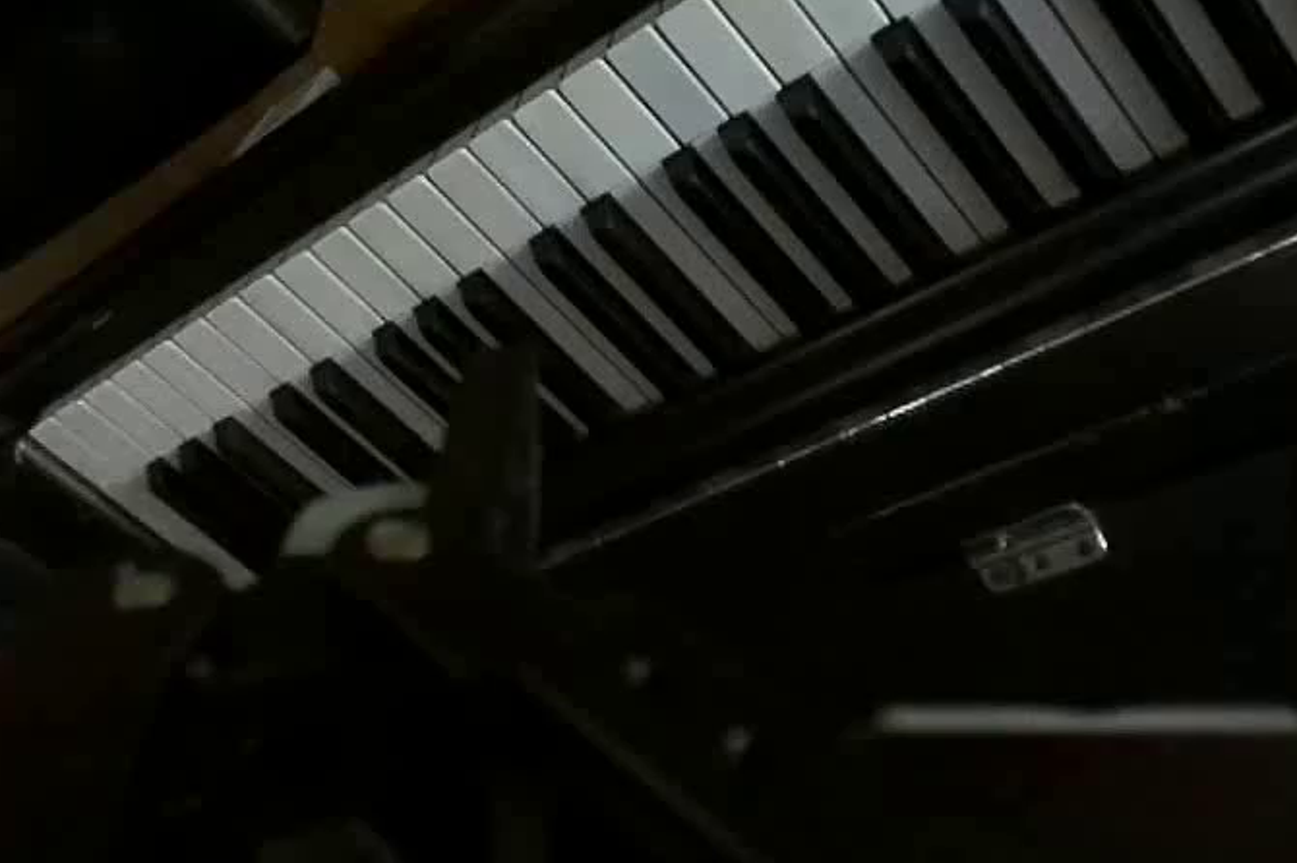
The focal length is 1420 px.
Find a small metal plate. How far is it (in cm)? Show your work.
Position in the image: (1052, 546)
Opposite edges: (977, 572), (1099, 526)
Span in pixels = sqrt((1099 - 977)**2 + (572 - 526)**2) = 130 px
Physical span ~ 5.1 cm
Distance from the camera = focal length * physical span / span in pixels = 1420 * 5.1 / 130 = 55.7 cm
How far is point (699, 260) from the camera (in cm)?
55.9
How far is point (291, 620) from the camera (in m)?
0.11
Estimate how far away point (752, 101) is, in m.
0.51
